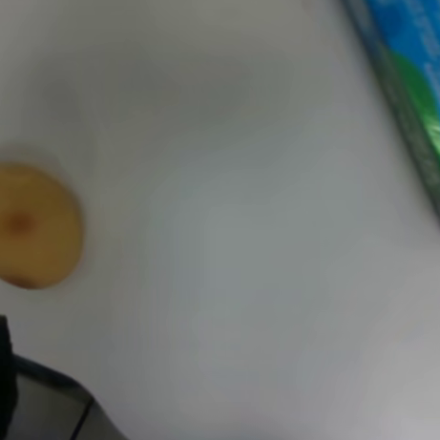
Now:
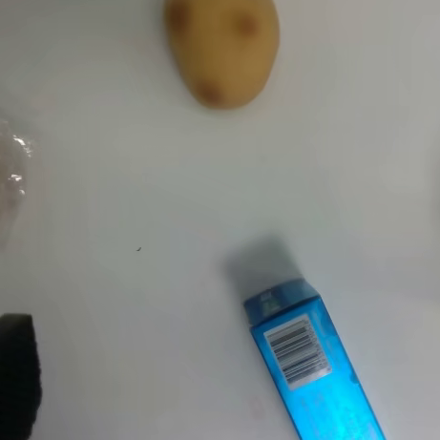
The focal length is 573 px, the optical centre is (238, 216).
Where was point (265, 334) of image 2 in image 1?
out of view
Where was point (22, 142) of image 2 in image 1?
out of view
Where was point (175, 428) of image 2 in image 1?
[231, 18]
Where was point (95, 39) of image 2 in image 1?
out of view
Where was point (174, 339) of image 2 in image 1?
out of view
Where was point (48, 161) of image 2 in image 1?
out of view
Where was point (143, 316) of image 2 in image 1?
out of view
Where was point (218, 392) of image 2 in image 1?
out of view
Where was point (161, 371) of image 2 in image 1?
out of view
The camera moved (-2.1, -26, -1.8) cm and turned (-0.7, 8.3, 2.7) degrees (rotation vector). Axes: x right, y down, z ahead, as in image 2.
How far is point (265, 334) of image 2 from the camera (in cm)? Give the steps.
Same point in image 1: out of view, so can't triangulate
Depth ≈ 31.1 cm
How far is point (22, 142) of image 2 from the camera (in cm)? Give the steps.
Same point in image 1: out of view, so can't triangulate
Depth ≈ 35.2 cm
